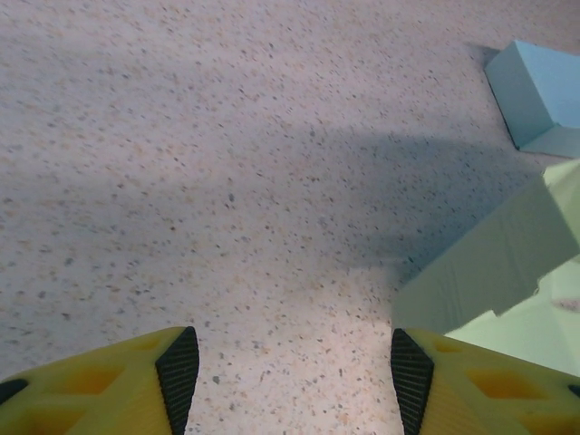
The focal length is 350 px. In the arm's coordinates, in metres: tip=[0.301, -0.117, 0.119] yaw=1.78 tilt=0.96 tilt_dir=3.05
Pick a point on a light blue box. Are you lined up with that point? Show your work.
Light blue box: pixel (535, 81)
Spot straight below the gripper: (216, 360)
Error right in the picture ≈ 0.272 m
Error up in the picture ≈ 0.253 m
Picture right, in the arm's axes = (cos(yaw), sin(yaw)) = (cos(1.78), sin(1.78)) = (-0.208, 0.978)
Picture up, in the arm's axes = (-sin(yaw), cos(yaw)) = (-0.978, -0.208)
Move = error right × picture right + error up × picture up = 0.272 × (-0.208, 0.978) + 0.253 × (-0.978, -0.208) = (-0.304, 0.213) m
New position = tip + move = (0.301, -0.117) + (-0.304, 0.213) = (-0.003, 0.096) m
Length of the move = √((-0.304)² + 0.213²) = 0.371 m
Lined up (within 0.02 m)? 0.371 ≥ 0.02, so no
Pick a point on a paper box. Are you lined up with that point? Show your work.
Paper box: pixel (502, 290)
Spot straight below the gripper: (216, 360)
Error right in the picture ≈ 0.099 m
Error up in the picture ≈ 0.026 m
Picture right, in the arm's axes = (cos(yaw), sin(yaw)) = (cos(1.78), sin(1.78)) = (-0.208, 0.978)
Picture up, in the arm's axes = (-sin(yaw), cos(yaw)) = (-0.978, -0.208)
Move = error right × picture right + error up × picture up = 0.099 × (-0.208, 0.978) + 0.026 × (-0.978, -0.208) = (-0.046, 0.091) m
New position = tip + move = (0.301, -0.117) + (-0.046, 0.091) = (0.255, -0.026) m
Length of the move = √((-0.046)² + 0.091²) = 0.102 m
Lined up (within 0.02 m)? 0.102 ≥ 0.02, so no
